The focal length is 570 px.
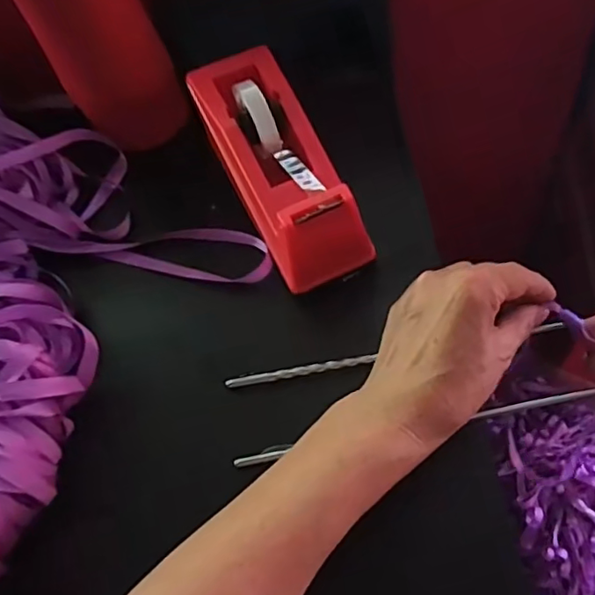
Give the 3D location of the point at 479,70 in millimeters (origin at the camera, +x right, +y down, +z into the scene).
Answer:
(169, -204, 518)

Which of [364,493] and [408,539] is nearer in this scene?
[364,493]

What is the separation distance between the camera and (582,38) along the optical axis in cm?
49.2

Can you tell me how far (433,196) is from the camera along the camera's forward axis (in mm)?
552

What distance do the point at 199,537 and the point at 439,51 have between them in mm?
452

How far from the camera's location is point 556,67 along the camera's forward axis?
507 millimetres

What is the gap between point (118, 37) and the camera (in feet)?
1.325

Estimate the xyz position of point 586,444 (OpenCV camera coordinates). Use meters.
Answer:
(0.352, 0.179, 0.628)

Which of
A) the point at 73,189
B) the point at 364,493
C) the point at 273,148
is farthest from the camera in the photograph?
the point at 73,189

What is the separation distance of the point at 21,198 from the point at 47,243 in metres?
0.031

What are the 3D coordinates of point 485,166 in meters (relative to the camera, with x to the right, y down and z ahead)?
(0.185, -0.125, 0.542)

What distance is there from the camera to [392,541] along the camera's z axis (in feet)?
1.588

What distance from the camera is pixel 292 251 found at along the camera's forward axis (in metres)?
0.341

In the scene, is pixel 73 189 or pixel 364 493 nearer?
pixel 364 493

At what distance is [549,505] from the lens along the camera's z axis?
0.597 m

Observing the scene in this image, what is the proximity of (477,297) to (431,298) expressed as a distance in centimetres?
2.4

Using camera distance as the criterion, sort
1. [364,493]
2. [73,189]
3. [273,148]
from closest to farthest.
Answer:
[364,493]
[273,148]
[73,189]

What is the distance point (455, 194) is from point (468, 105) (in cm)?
8.1

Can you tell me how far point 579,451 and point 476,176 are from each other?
13.77 inches

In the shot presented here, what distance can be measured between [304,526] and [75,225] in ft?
0.903

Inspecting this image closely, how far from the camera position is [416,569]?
476 millimetres

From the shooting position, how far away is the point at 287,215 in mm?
331
